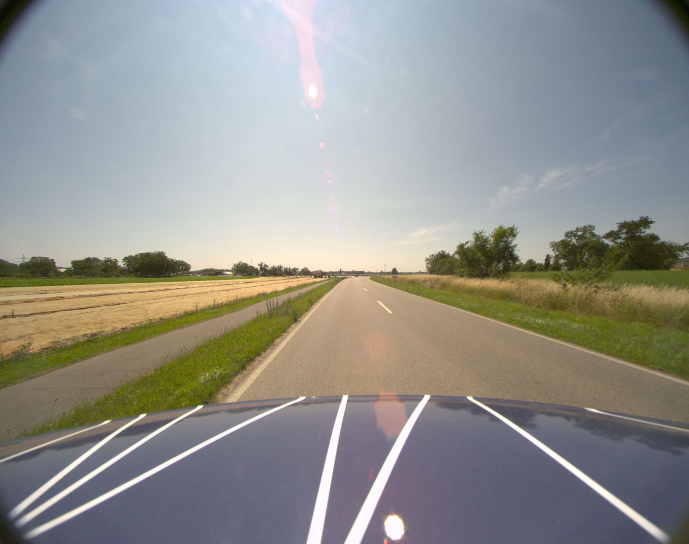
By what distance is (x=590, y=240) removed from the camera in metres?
69.3

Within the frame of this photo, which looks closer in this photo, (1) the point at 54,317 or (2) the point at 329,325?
(2) the point at 329,325

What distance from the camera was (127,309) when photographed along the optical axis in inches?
607

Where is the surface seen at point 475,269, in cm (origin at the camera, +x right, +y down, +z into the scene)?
(1321, -50, 2461)

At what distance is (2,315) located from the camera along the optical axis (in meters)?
14.1

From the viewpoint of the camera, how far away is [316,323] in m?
8.12

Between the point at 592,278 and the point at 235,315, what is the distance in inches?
644

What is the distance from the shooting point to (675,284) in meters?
13.0

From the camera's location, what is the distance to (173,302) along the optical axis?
19527mm

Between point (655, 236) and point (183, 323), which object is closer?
point (183, 323)

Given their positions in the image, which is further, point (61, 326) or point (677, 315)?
point (61, 326)

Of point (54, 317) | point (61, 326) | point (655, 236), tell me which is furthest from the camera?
point (655, 236)

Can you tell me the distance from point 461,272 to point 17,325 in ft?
117

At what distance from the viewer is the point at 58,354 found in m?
6.45

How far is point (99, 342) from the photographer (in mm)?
7459

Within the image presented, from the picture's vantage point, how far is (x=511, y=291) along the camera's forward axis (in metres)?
13.1

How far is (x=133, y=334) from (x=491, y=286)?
58.9 ft

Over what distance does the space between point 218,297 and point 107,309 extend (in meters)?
7.96

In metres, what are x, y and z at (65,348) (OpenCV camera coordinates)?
(-9.14, 2.42, 7.89)

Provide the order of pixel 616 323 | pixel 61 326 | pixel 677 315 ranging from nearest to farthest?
pixel 677 315 < pixel 616 323 < pixel 61 326

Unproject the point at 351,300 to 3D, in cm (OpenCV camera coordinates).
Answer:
(31, 151, 1431)

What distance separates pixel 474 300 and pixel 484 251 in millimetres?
12623

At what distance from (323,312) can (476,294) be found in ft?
36.9
